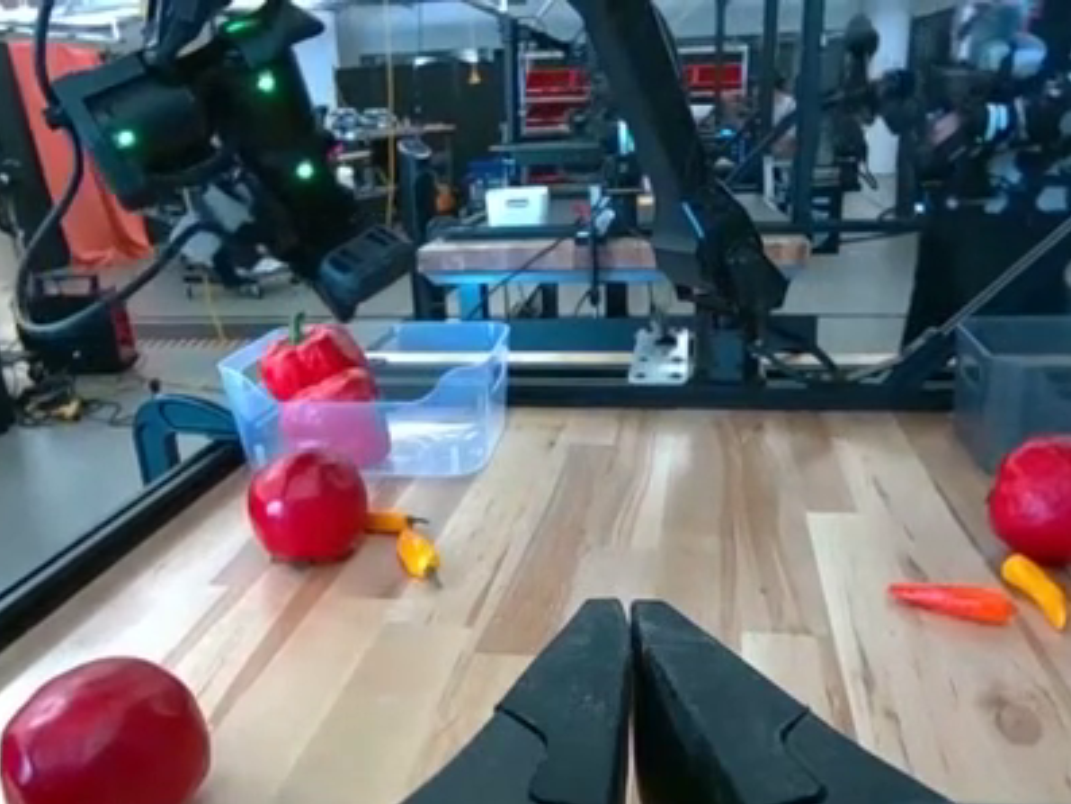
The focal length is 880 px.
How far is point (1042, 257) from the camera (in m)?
0.660
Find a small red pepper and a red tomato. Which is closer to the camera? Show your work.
Small red pepper: pixel (311, 354), depth ≈ 66.8 cm
Red tomato: pixel (106, 737), depth ≈ 29.1 cm
Comparison: 29.1 < 66.8
Closer to the camera: red tomato
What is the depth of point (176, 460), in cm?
67.9
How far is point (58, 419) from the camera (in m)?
3.590
